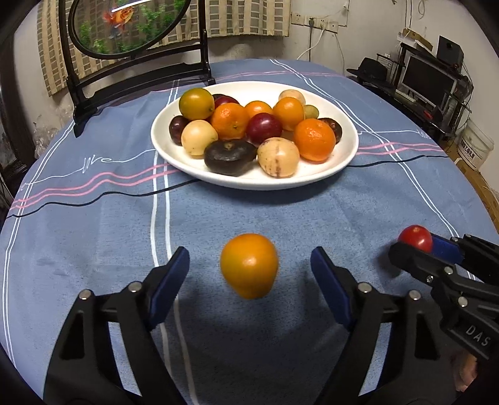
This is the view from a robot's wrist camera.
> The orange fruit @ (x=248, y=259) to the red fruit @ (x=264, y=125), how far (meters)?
0.135 m.
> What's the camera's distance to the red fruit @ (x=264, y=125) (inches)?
7.3 in.
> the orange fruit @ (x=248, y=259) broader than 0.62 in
Yes.
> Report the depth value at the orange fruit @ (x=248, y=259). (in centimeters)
10.6 cm.
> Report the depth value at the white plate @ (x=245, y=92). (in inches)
11.5 in.
